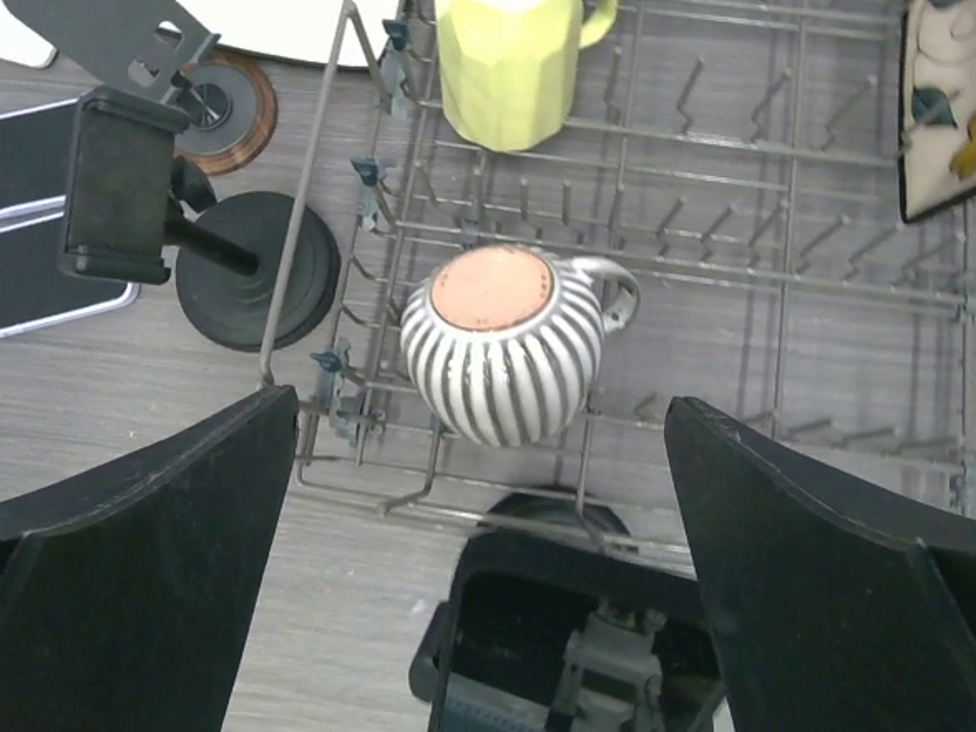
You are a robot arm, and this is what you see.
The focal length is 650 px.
(1) Suppose the robot picks up the phone @ (14, 291), then the striped mug @ (505, 329). Which way does its hand move between the picks, left or right?
Solution: Right
(2) Turn the photo upside down with a half-turn. Is the phone @ (14, 291) then to the left or right of the striped mug @ (505, 329)?
Solution: Right
(3) Which direction should the striped mug @ (505, 329) be pushed, away from the camera or toward the camera, so it ends up the same distance from the lens as the phone @ (14, 291)?
Solution: Away from the camera
(4) Towing the striped mug @ (505, 329) and the phone @ (14, 291) away from the lens together, is the striped mug @ (505, 329) the trailing one?
Solution: Yes
